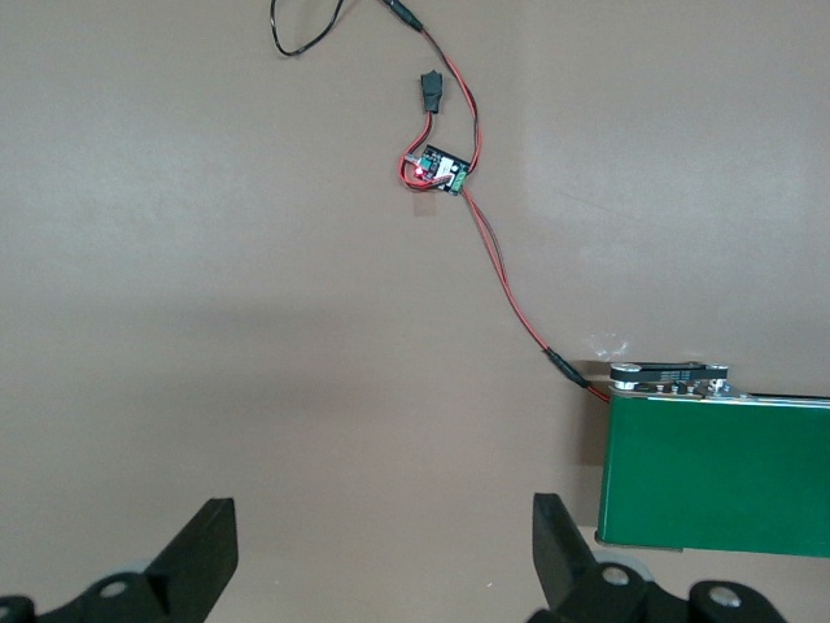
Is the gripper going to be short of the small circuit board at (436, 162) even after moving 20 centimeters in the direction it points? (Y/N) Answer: Y.
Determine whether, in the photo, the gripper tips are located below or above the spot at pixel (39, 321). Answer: Below.
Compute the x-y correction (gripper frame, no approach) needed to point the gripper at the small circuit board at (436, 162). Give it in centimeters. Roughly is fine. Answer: Right by 3 centimeters and up by 19 centimeters.
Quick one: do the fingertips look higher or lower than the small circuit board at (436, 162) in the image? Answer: Lower.
